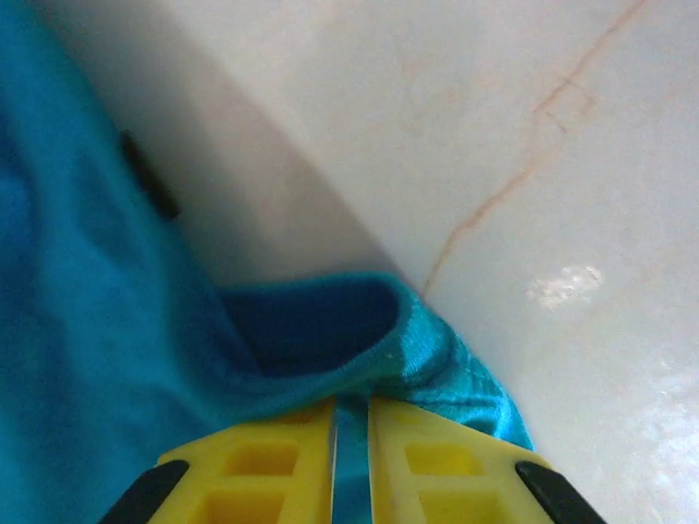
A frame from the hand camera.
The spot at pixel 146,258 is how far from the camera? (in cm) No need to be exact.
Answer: 9
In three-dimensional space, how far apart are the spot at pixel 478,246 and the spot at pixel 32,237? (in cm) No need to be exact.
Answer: 10
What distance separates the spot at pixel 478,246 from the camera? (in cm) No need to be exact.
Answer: 10
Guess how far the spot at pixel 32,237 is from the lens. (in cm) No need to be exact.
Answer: 9
